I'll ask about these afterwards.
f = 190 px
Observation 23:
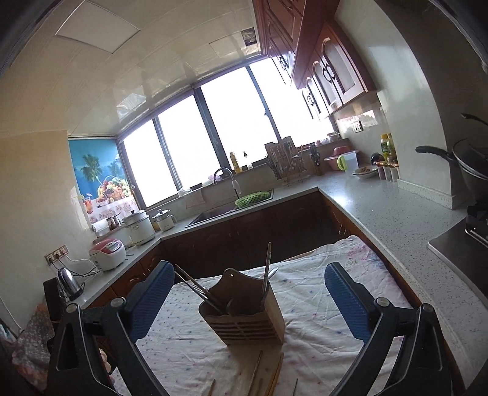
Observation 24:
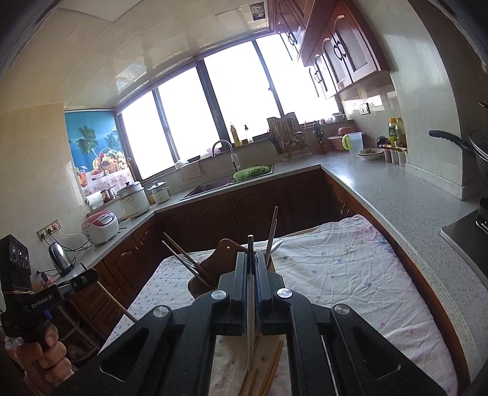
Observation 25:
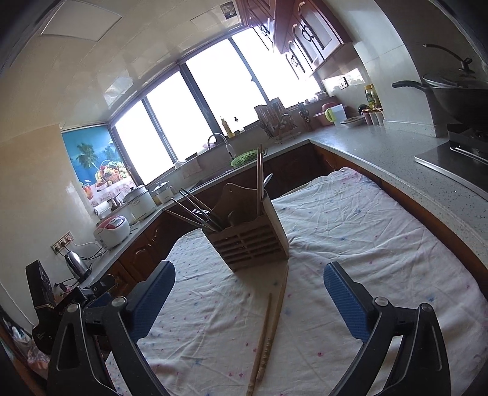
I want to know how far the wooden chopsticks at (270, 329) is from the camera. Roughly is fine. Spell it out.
Twenty-five centimetres

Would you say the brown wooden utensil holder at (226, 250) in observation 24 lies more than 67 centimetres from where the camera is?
No

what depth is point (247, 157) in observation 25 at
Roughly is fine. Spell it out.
One hundred fifty-four centimetres

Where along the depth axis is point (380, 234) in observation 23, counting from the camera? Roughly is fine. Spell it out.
Forty-four centimetres

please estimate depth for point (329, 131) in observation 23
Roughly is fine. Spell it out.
One hundred eighty-nine centimetres

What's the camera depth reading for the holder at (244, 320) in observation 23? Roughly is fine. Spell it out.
Thirty centimetres

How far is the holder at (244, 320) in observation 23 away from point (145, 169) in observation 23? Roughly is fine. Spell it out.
Two hundred forty-eight centimetres

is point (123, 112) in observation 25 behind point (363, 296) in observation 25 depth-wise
Yes

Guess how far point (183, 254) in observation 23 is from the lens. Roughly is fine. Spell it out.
One hundred sixty-four centimetres

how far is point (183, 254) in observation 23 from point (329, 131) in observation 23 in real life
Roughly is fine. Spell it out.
Two hundred five centimetres

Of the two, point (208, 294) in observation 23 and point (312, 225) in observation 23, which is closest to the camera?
Point (208, 294) in observation 23

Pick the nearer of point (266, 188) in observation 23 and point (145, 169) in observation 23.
Point (266, 188) in observation 23

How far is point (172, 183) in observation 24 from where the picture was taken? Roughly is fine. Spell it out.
Two hundred seven centimetres

